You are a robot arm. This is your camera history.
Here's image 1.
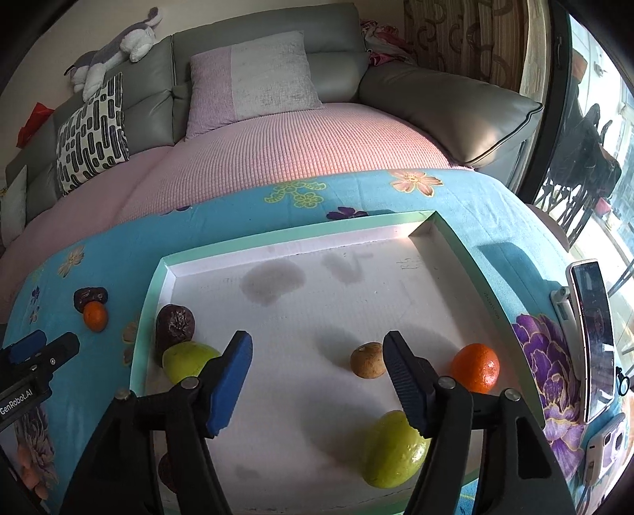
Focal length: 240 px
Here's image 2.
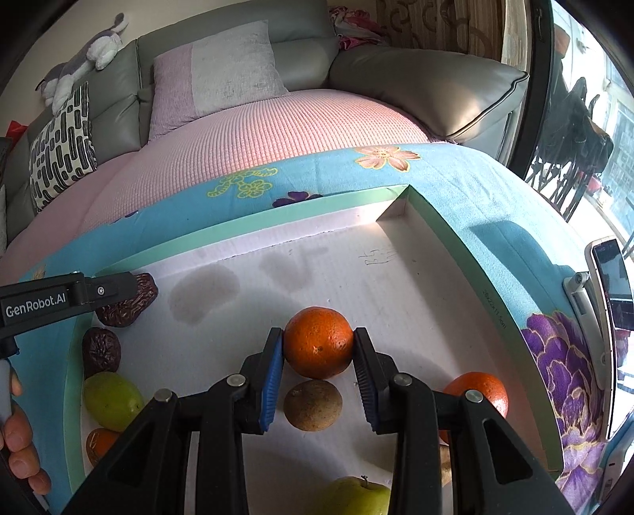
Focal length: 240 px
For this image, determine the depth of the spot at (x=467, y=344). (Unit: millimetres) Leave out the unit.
123
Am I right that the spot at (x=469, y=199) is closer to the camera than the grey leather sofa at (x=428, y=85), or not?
yep
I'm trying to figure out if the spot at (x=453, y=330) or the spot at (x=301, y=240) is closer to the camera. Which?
spot at (x=453, y=330)
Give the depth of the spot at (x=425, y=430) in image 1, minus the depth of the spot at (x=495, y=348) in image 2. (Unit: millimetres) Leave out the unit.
-51
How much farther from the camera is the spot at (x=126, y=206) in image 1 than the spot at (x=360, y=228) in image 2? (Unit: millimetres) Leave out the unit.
197
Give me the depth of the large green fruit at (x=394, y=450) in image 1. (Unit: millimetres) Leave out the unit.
99
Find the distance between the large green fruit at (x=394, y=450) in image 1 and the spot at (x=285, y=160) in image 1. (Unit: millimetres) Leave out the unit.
416
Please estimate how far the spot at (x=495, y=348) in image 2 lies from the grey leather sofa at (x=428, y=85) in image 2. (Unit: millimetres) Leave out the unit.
477
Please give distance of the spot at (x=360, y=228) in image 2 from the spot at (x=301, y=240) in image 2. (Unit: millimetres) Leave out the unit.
48
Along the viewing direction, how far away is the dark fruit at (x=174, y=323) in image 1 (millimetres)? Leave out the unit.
168
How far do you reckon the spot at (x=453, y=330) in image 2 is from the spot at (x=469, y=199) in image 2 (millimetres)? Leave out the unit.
153
